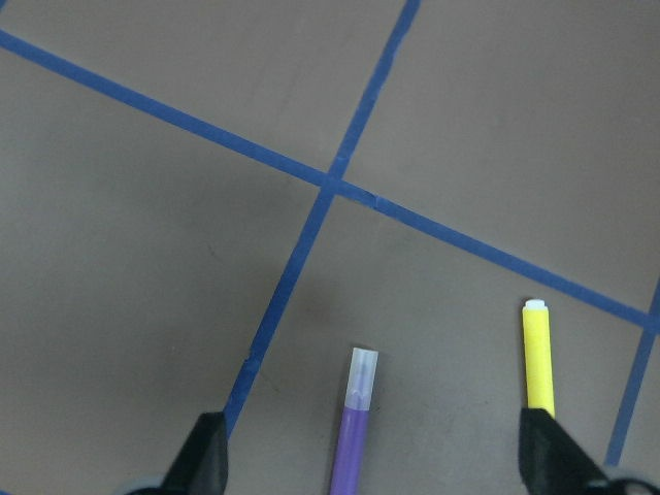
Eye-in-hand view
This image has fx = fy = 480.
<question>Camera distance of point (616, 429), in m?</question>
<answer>0.311 metres</answer>
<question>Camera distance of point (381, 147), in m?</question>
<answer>0.316 metres</answer>
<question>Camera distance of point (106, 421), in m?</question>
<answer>0.275 metres</answer>
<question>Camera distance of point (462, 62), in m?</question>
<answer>0.331 metres</answer>
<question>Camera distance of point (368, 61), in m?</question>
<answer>0.322 metres</answer>
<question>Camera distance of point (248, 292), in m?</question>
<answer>0.294 metres</answer>
